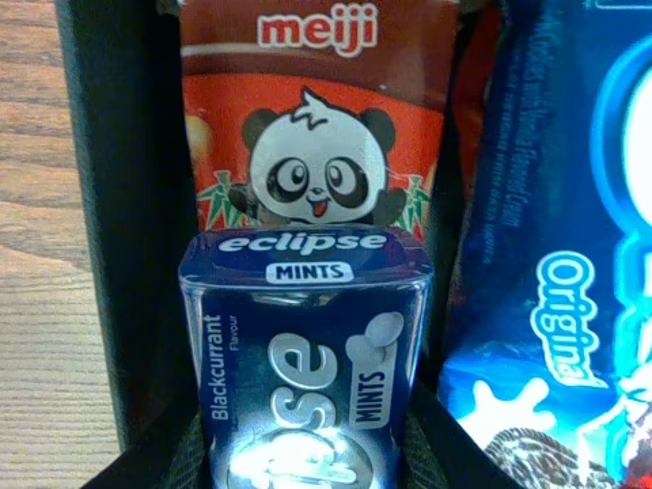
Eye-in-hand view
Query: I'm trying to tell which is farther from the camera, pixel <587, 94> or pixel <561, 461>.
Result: pixel <561, 461>
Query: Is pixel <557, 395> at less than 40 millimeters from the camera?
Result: nope
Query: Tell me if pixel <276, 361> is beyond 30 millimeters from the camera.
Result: yep
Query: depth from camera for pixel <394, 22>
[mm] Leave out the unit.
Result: 85
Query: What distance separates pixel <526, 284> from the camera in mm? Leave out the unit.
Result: 89
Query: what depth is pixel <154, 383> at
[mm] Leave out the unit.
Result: 95
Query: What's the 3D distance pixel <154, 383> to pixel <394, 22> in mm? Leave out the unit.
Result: 90
